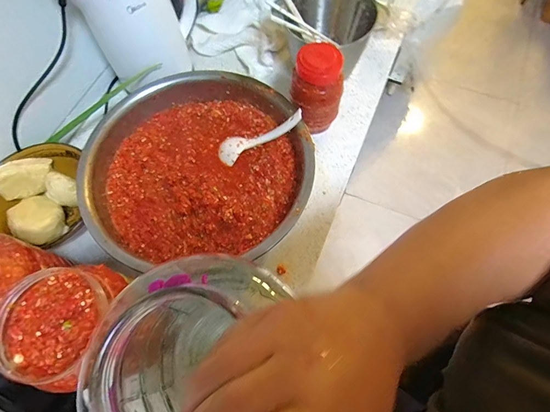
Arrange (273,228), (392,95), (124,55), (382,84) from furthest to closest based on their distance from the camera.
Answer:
(392,95)
(382,84)
(124,55)
(273,228)

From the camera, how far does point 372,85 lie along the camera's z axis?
726mm

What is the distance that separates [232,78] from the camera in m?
0.60

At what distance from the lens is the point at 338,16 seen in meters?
0.70

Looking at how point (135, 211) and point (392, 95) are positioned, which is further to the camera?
point (392, 95)

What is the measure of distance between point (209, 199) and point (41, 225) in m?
0.27

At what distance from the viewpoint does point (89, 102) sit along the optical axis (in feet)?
2.24

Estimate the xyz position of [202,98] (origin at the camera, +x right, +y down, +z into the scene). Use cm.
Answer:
(-14.1, -20.8, 64.3)

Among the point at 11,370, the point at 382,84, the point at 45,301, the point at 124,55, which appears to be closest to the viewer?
the point at 11,370

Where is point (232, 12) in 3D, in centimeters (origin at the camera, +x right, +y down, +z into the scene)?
(-9.8, -45.1, 77.1)

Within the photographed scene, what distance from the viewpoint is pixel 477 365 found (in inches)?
9.30

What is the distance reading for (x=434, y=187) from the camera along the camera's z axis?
1.47m

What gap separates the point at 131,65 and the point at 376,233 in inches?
44.03

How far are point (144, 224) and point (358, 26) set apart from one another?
1.949ft

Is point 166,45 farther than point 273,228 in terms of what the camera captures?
Yes

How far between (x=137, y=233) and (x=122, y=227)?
2.8 centimetres

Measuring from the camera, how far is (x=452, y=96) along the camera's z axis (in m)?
1.60

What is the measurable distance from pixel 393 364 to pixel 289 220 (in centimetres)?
31.3

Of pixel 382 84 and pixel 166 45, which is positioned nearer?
pixel 166 45

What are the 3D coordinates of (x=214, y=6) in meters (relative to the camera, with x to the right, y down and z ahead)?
(-0.148, -0.488, 0.810)

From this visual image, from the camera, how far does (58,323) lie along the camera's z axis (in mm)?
358

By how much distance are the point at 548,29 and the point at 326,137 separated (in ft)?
5.77

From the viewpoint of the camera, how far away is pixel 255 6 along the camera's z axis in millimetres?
784
